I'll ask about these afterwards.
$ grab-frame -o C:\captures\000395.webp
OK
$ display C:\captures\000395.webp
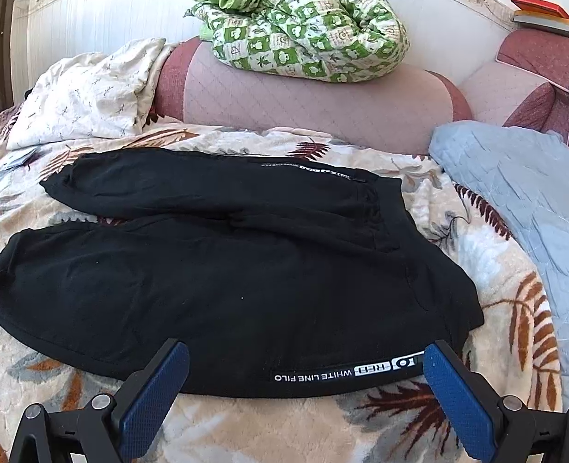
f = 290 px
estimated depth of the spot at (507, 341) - 0.19 m
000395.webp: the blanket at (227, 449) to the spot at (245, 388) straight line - 0.04 m
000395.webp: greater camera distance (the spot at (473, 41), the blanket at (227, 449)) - the spot at (473, 41)
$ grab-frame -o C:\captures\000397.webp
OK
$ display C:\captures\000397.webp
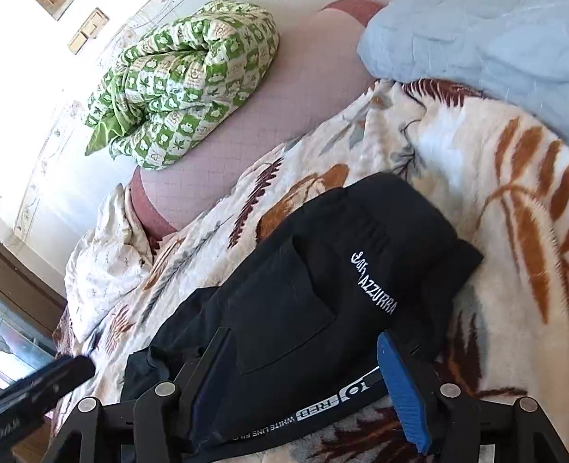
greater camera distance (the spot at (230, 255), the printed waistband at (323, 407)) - the spot at (230, 255)
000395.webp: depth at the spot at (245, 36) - 0.47 m
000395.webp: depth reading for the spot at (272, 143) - 0.52 m
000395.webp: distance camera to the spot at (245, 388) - 0.16 m
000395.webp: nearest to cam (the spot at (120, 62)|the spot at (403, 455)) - the spot at (403, 455)
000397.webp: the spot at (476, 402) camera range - 0.06 m
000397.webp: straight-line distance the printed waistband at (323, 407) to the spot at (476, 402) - 0.11 m
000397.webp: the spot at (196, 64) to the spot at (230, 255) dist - 0.33 m
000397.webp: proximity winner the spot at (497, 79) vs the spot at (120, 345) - the spot at (497, 79)
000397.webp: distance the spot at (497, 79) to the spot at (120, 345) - 0.65 m
